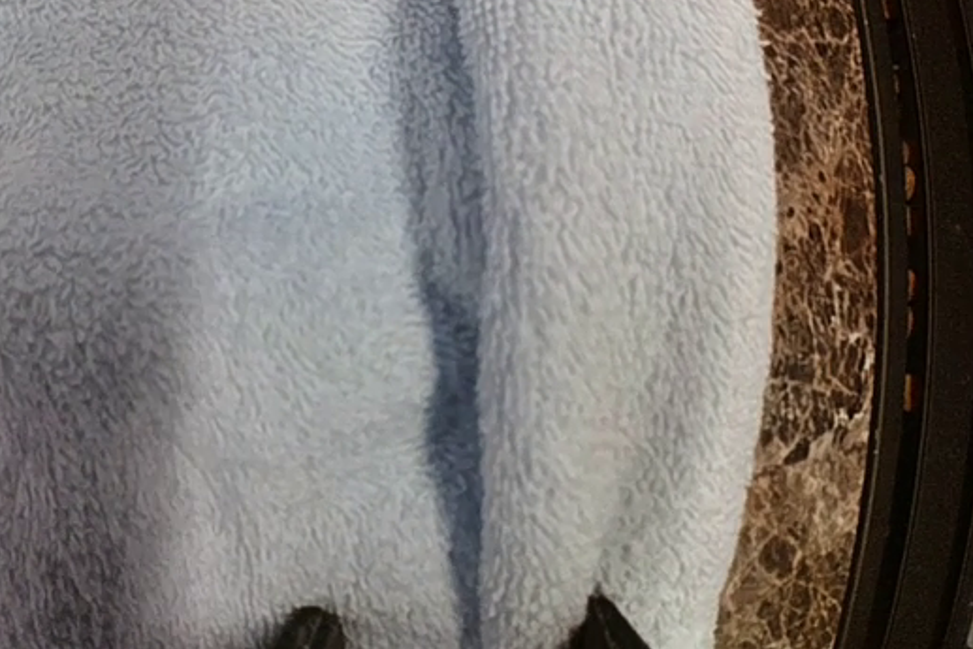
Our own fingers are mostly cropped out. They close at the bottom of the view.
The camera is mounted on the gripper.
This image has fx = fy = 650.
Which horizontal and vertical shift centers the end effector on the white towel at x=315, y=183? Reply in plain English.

0.019 meters to the left and 0.065 meters up to line up with the white towel.

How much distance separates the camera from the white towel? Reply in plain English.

0.086 meters.

